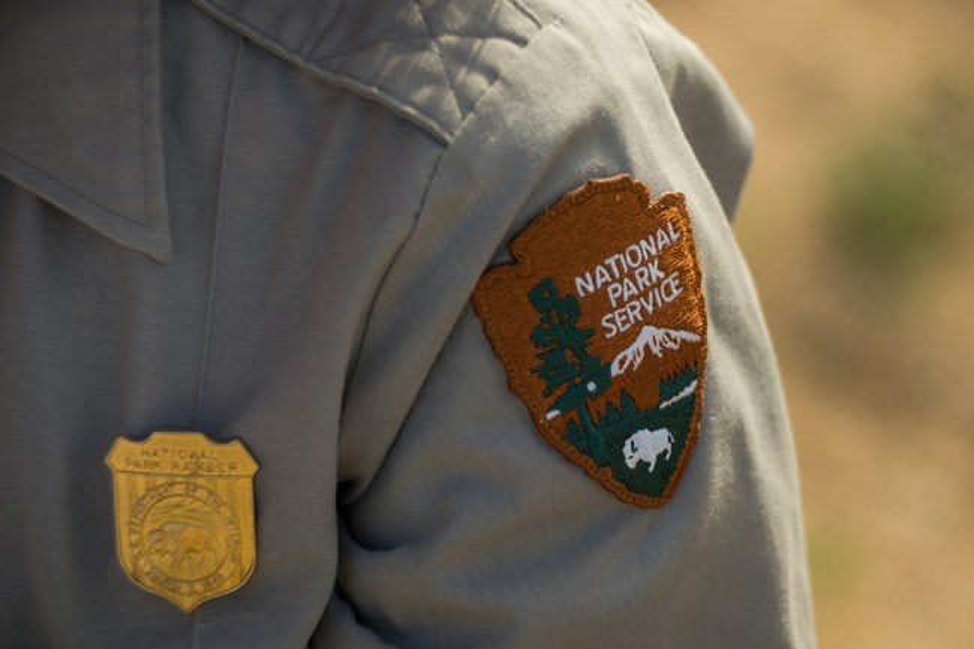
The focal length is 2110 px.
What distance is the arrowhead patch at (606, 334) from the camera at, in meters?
0.65 m.
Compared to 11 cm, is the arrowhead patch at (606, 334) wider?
No.
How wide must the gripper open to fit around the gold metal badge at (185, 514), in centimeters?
5 cm.
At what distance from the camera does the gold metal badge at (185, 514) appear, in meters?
0.66 m.
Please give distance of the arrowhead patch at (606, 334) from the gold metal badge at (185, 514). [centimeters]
14 cm.
